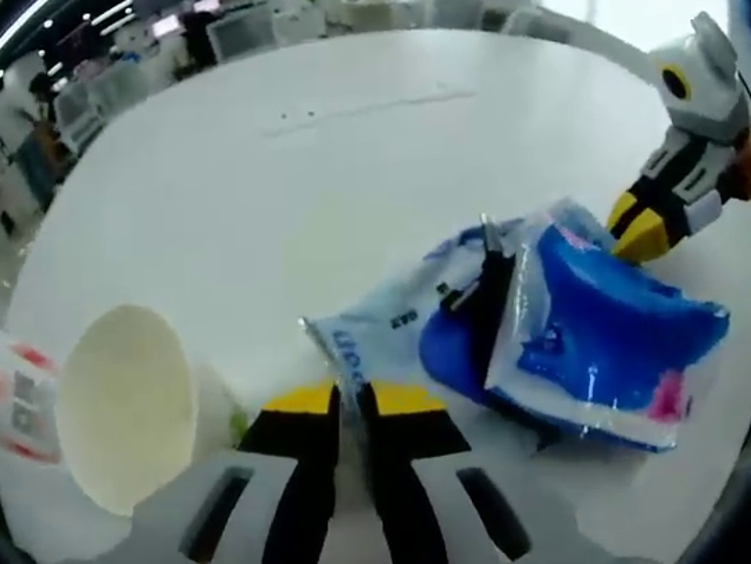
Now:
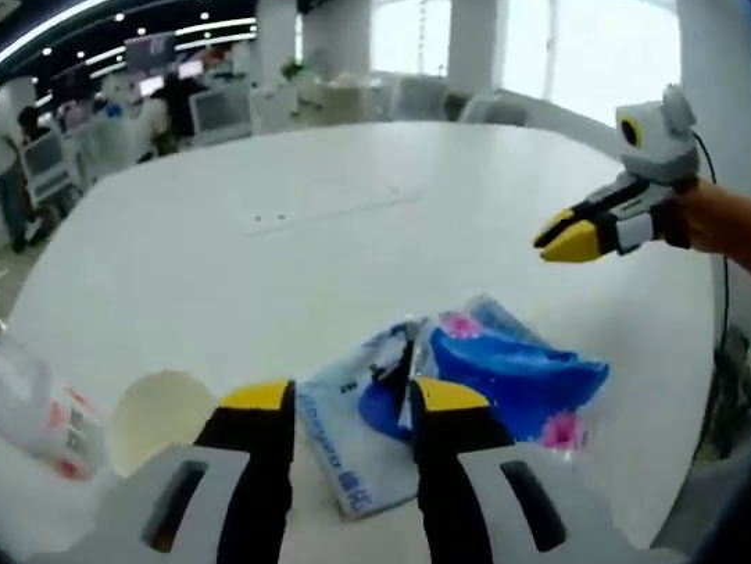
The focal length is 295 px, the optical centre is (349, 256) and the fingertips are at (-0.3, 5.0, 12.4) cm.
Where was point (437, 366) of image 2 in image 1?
[547, 285]
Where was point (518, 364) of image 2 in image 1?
[641, 295]
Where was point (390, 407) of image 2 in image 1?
[466, 349]
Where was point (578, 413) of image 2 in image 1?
[686, 373]
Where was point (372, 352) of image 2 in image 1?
[438, 266]
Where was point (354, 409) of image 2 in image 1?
[412, 351]
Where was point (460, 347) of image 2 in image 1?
[577, 262]
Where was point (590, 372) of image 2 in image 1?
[710, 317]
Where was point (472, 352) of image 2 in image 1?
[591, 270]
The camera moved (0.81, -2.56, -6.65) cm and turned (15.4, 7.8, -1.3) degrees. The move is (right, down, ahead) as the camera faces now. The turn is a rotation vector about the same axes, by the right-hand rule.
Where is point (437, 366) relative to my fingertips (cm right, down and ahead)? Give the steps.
Match in image 1: (547, 285)
Lens distortion: too large to triangulate
Depth by eye ≈ 16.0 cm
Right of the camera ≈ 5.2 cm
Down from the camera ≈ 6.4 cm
From the fingertips = (right, down, depth) - fingertips = (5.2, 6.4, 16.0) - (-0.3, 5.0, 12.4) = (5.5, 1.4, 3.6) cm
Between the fingers? no
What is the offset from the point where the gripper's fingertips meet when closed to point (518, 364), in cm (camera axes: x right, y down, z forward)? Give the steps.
Match in image 1: (641, 295)
Lens distortion: too large to triangulate
Depth by eye ≈ 14.7 cm
Right of the camera ≈ 10.1 cm
Down from the camera ≈ 6.5 cm
From the fingertips = (right, down, depth) - fingertips = (10.1, 6.5, 14.7) - (-0.3, 5.0, 12.4) = (10.4, 1.5, 2.3) cm
Between the fingers? no
